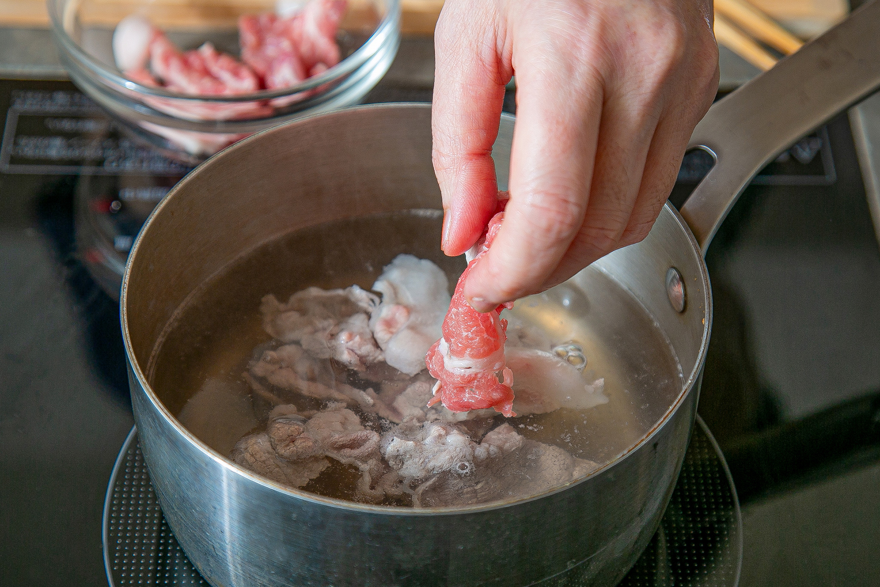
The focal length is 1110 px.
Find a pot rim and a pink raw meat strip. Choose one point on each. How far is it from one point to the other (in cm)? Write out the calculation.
Pot rim: at (371, 507), depth ≈ 27.9 cm
Pink raw meat strip: at (472, 350), depth ≈ 35.0 cm
Gap across the image ≈ 4.5 cm
Depth gap = 35.0 - 27.9 = 7.1 cm
Distance = √(gap across the image² + depth gap²) = √(4.5² + 7.1²) = 8.4 cm
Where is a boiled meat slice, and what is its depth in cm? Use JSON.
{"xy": [326, 324], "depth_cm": 40.9}
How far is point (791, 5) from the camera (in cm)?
56.8
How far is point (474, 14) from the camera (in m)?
0.319
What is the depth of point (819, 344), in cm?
44.1
